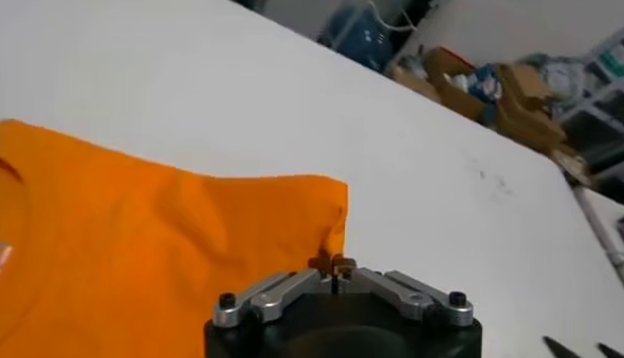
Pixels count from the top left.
Question: Distance of the surface at 406,114 relative to the surface at 566,95?
Answer: Taking depth into account, the surface at 566,95 and the surface at 406,114 are 2.194 meters apart.

Question: Distance of the surface at 159,327 relative to the surface at 468,213?
Answer: Taking depth into account, the surface at 468,213 and the surface at 159,327 are 0.449 meters apart.

Question: Distance of the surface at 462,60 relative to the surface at 562,105?
Answer: Taking depth into account, the surface at 562,105 and the surface at 462,60 are 0.708 meters apart.

